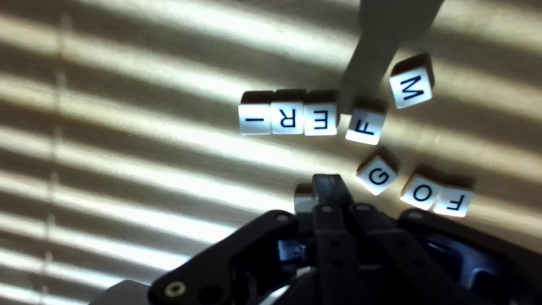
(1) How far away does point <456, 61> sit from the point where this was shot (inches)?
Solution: Roughly 6.6 inches.
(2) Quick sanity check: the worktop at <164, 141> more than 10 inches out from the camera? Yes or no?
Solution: no
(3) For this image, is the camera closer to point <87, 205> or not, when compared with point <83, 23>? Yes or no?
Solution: no
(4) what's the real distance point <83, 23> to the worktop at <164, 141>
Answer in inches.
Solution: That's roughly 3.0 inches.
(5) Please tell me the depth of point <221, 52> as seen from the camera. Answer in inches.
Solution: Looks like 6.9 inches.
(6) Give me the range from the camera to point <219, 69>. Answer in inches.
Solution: 7.1 inches.
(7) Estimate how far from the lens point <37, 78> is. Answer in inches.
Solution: The camera is 7.5 inches from point <37, 78>.
